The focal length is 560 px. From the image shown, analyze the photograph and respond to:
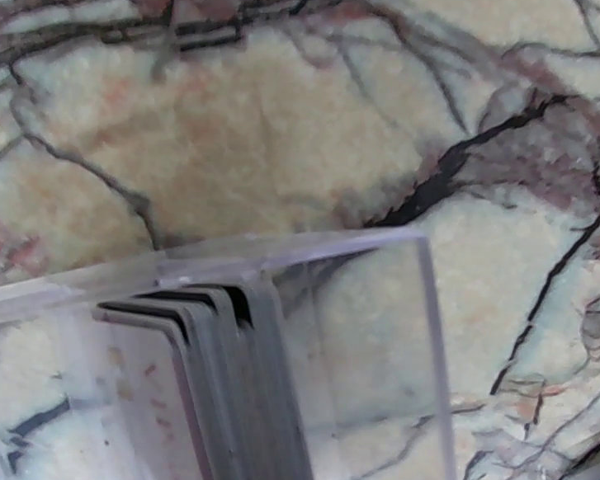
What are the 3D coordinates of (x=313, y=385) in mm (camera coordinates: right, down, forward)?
(4, 44, 166)

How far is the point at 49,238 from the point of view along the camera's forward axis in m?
0.146

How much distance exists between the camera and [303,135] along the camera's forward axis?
16.4 centimetres

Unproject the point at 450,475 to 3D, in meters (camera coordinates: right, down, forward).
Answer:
(0.054, 0.083, 0.179)

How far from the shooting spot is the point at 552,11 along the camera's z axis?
187 millimetres

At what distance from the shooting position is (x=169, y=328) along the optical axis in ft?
0.314

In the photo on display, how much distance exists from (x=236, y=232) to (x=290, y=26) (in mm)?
66

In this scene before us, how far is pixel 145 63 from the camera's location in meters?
0.152

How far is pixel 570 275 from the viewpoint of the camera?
189mm

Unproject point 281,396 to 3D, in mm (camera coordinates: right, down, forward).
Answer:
(-3, 28, 97)

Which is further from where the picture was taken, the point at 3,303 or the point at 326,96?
the point at 326,96

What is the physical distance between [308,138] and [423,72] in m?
0.046

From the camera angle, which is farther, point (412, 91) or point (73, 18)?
point (412, 91)

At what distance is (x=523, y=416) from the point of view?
7.33 inches

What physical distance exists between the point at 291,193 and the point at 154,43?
2.40 inches

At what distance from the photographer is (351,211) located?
16.8 centimetres

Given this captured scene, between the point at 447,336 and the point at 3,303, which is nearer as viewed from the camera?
the point at 3,303

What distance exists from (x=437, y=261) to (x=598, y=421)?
0.108 metres

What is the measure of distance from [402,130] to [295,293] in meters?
0.061

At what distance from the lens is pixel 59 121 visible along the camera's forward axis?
0.146 m

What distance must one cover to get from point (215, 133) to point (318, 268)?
0.163ft
